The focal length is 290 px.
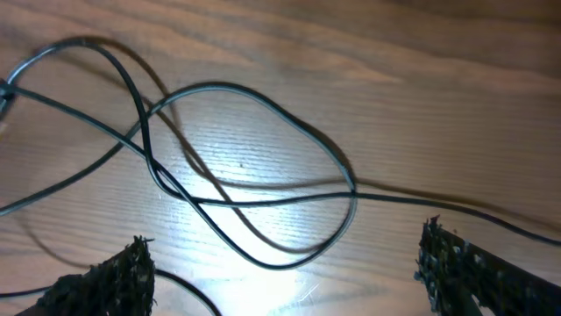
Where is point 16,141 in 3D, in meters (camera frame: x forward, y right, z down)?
(0.224, -0.208, -0.012)

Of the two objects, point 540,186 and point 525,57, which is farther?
point 540,186

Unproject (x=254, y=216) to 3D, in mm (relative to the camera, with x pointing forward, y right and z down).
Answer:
(238, -19, 50)

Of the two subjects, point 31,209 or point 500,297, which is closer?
point 500,297

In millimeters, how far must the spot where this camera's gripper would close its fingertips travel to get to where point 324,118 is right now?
137

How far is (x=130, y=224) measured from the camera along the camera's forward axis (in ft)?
0.802

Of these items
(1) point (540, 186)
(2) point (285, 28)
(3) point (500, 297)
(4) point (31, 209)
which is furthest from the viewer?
(4) point (31, 209)

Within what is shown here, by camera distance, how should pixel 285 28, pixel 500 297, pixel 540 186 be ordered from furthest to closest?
pixel 540 186 → pixel 285 28 → pixel 500 297

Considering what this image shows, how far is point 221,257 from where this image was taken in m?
0.252

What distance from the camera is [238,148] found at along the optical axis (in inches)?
8.67

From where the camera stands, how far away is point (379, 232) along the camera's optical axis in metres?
0.238

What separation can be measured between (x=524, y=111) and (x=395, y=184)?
0.342 feet

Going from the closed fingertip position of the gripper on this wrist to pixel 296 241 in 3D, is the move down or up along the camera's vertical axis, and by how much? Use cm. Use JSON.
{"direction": "down", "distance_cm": 3.8}

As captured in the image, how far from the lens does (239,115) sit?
0.696 ft

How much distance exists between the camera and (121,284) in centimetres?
8.6

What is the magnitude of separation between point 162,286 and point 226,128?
0.541ft

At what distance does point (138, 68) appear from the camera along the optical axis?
204mm

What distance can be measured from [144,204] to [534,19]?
315 mm

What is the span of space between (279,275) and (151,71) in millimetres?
198

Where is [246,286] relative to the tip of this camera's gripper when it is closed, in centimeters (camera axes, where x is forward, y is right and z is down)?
(16.5, -2.8, 8.4)

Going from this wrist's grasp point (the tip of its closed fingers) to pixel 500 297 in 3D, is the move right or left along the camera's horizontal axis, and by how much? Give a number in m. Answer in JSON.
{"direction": "right", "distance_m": 0.049}

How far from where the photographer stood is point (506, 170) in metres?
0.219

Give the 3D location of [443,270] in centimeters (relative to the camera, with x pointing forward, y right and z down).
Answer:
(8.1, 4.8, 3.3)

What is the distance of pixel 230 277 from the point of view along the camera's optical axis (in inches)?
10.15

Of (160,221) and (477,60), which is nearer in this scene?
(477,60)

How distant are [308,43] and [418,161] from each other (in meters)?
0.122
